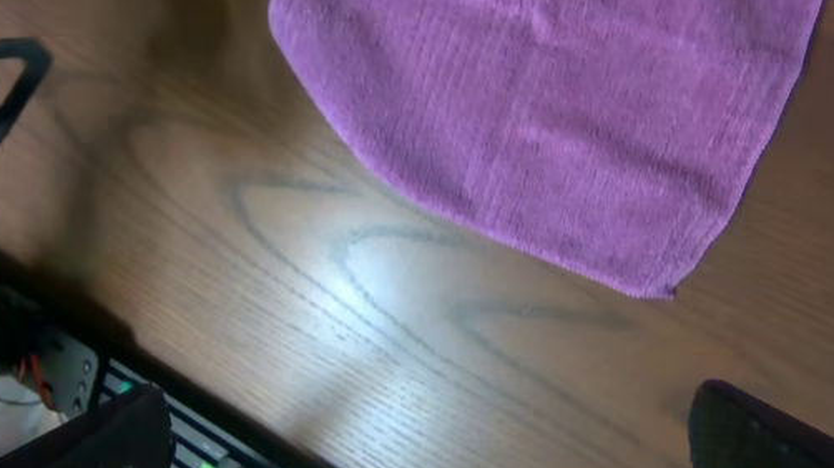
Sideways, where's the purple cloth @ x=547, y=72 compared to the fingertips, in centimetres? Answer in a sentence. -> The left-right offset of the purple cloth @ x=547, y=72 with respect to the end effector is 7.2 cm to the right.
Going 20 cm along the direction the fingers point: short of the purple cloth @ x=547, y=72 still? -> yes
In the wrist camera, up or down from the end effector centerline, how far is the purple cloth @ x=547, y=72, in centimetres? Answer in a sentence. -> In the gripper's frame, the purple cloth @ x=547, y=72 sits relative to its pointing line, up or down, at 2.2 cm up.
